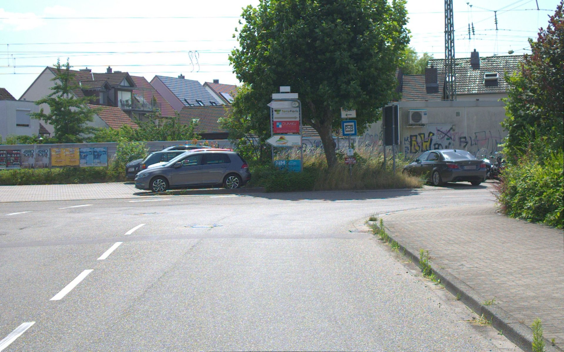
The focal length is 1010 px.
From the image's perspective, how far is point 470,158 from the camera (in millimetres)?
38357

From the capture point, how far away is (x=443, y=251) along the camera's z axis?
14.5 m

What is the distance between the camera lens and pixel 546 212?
18.5 meters

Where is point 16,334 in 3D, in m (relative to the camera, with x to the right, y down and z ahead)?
(-2.28, 1.39, 8.70)

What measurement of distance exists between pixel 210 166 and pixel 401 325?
90.1 feet

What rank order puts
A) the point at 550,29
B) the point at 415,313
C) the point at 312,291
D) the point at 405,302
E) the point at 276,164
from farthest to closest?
1. the point at 276,164
2. the point at 550,29
3. the point at 312,291
4. the point at 405,302
5. the point at 415,313

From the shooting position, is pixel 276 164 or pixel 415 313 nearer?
pixel 415 313

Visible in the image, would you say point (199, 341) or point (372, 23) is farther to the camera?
point (372, 23)

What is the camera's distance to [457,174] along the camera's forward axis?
126ft

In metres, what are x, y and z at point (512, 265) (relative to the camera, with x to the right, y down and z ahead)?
(2.83, 1.13, 12.26)

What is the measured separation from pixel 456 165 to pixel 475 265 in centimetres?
2603

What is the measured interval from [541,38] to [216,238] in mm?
10726

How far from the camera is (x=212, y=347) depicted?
7.88 meters

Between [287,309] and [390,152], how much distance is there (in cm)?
3388

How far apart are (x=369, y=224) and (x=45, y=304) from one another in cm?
1218

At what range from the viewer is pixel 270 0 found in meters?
39.4

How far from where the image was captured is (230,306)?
10059 millimetres

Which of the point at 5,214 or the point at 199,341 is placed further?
the point at 5,214

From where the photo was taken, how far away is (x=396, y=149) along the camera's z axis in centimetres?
4764

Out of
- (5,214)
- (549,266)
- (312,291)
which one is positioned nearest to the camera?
(312,291)

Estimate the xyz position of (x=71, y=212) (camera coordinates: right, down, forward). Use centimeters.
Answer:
(-569, 110, 2752)

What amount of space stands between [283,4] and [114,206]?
12674 millimetres

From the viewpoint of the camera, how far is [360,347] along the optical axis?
7.86 metres
